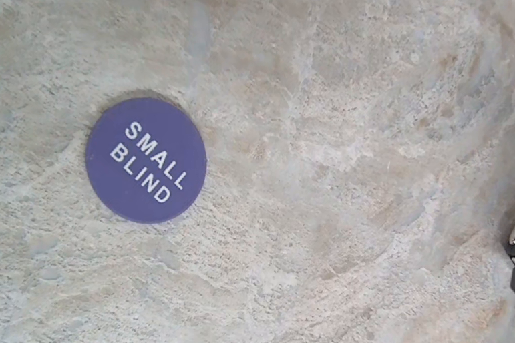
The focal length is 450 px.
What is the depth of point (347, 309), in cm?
23.7
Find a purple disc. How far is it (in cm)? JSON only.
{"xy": [147, 157], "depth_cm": 18.0}
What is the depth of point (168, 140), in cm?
18.2
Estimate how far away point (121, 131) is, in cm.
17.4
